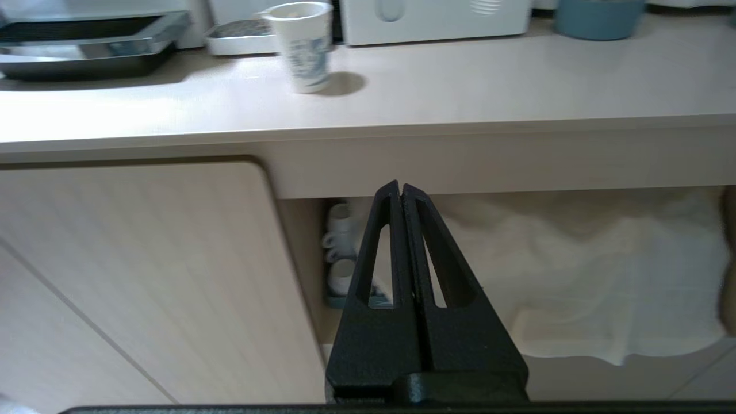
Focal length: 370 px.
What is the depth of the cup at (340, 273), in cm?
79.1
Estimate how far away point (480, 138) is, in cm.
41.2
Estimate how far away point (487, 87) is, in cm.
45.5
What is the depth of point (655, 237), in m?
0.662
